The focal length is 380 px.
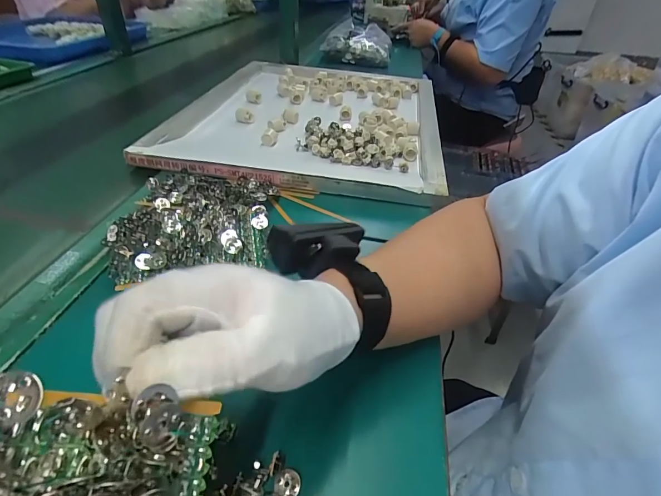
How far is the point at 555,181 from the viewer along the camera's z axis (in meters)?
0.27

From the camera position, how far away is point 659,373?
0.547ft

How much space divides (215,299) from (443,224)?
0.22 m

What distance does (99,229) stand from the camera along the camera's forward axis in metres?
0.40

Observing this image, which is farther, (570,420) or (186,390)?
(570,420)

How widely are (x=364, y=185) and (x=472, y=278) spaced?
0.714ft

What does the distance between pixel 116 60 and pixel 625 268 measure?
1.19 meters

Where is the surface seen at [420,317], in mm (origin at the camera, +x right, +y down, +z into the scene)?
(65, 50, 275)

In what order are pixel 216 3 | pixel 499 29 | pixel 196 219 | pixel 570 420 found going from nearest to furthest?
pixel 570 420 < pixel 196 219 < pixel 499 29 < pixel 216 3

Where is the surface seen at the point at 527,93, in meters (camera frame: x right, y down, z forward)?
(0.712, -0.559, 1.371)

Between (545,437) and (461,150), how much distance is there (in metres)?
1.28

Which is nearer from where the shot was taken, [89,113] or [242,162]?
[242,162]

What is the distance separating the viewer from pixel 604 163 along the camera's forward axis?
0.24m

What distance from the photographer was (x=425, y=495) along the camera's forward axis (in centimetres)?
44.3

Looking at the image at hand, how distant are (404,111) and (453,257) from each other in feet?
2.03

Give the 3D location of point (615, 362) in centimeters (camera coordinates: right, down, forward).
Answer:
(13.6, 5.5, 18.1)

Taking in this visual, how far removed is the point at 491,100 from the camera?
4.409 ft

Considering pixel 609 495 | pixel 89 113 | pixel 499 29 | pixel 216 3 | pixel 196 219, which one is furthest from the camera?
pixel 216 3

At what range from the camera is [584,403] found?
0.608ft

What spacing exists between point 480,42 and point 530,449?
1297 mm

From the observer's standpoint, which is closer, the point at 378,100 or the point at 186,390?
the point at 186,390

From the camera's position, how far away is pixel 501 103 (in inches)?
53.01

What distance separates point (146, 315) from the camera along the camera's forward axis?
0.14 m
